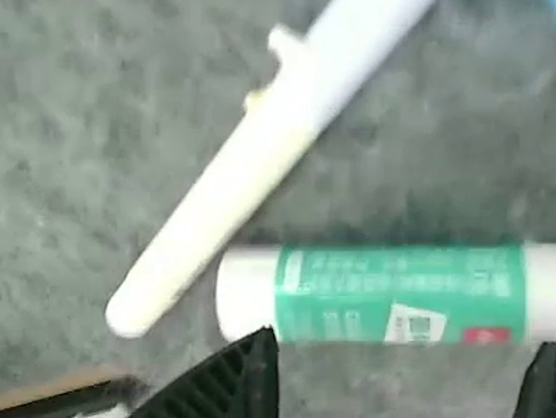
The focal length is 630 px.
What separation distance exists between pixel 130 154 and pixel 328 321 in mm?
57

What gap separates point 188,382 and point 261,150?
0.045 metres

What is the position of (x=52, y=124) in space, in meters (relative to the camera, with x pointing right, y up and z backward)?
(-0.048, 0.018, -0.140)

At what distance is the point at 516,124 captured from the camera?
122 mm

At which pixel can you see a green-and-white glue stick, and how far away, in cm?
(430, 292), 13.4 cm

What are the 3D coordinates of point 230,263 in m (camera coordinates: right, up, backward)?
(-0.011, -0.012, -0.147)

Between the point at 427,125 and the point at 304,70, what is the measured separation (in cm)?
2.8

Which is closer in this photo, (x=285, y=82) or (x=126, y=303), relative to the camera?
(x=285, y=82)

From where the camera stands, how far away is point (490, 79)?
0.118 metres

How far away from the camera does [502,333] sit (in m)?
0.135

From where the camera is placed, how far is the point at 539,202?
0.427ft

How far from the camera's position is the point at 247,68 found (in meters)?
0.125

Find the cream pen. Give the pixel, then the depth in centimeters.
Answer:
[290, 125], 12.1 centimeters

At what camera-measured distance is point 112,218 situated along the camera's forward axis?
15.2 cm

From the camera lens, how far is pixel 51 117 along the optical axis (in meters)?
0.139

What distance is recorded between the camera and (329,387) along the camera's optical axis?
0.565 feet

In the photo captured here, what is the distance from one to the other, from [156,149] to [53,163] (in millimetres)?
25
